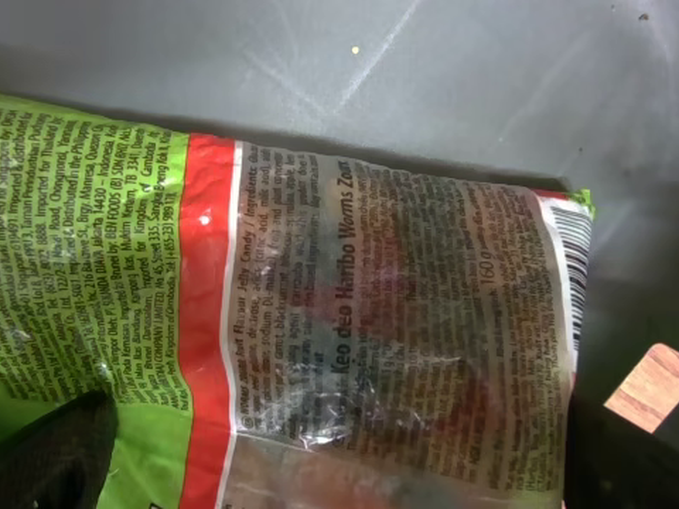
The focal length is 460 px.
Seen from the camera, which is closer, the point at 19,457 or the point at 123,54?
the point at 19,457

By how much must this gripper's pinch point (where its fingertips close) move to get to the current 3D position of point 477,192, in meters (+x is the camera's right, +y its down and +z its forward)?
(0.032, -0.047, 0.003)

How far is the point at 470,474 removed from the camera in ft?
0.279

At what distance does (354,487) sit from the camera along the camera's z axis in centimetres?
8.5

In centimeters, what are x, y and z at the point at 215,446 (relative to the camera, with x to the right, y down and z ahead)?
(-2.3, 3.6, 8.5)

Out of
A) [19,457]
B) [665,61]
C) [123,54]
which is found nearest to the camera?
[19,457]

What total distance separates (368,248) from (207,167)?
0.033 m

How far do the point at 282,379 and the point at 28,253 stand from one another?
4.9 centimetres

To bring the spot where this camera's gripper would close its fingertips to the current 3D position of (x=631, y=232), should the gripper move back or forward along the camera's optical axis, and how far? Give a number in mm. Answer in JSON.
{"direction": "forward", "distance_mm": 28}

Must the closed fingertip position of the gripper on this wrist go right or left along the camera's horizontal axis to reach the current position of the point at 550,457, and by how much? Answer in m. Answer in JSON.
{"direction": "right", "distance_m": 0.043}

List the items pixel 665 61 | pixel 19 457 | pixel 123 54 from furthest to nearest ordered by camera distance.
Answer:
pixel 665 61, pixel 123 54, pixel 19 457

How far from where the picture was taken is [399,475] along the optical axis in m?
0.085

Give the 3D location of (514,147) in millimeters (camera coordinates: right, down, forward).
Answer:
(43, -26, 113)

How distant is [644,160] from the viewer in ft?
0.389

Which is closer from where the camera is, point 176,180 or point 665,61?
point 176,180

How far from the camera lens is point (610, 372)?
0.398 ft

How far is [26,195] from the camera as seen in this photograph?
7.7cm

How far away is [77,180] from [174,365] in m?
0.037

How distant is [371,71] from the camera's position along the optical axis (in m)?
0.101

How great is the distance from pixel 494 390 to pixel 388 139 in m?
0.059

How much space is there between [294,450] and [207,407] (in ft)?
0.059

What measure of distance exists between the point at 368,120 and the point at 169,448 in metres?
0.080

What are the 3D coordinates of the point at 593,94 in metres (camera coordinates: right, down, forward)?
(0.062, -0.039, 0.112)

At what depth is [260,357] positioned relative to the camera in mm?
82

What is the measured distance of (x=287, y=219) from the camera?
8.4 cm

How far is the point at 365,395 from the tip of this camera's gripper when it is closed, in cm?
1.7

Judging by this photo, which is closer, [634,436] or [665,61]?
[634,436]
